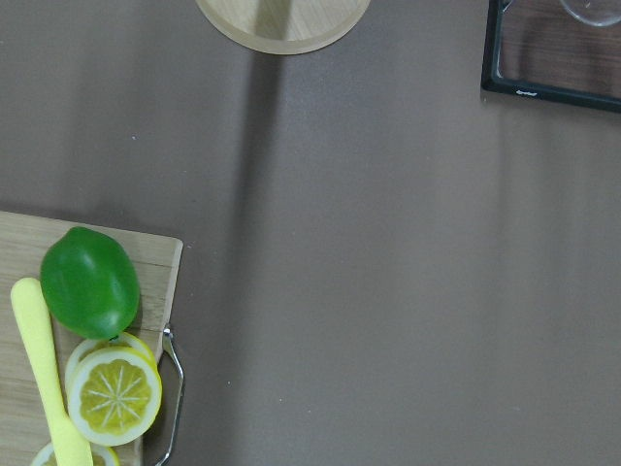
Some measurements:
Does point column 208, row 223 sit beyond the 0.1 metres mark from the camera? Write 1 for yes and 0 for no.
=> 1
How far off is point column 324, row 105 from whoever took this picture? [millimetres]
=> Roughly 350 millimetres from the viewpoint.
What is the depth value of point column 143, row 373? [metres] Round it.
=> The depth is 0.29 metres.
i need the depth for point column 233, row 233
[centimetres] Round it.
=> I'd say 33 centimetres.
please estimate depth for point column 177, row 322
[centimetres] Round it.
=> I'd estimate 32 centimetres.
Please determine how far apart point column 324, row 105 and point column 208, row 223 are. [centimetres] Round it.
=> That's roughly 13 centimetres.
